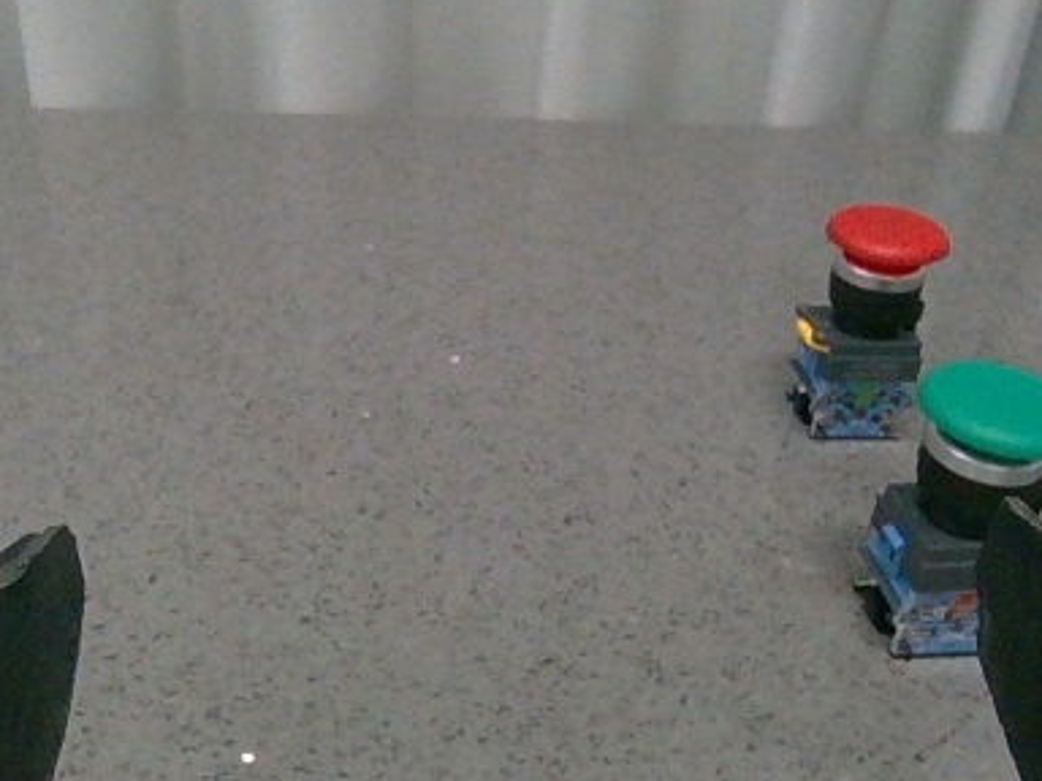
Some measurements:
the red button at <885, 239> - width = 37 millimetres.
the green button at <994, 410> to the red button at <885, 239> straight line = 96 millimetres.
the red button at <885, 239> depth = 346 millimetres.
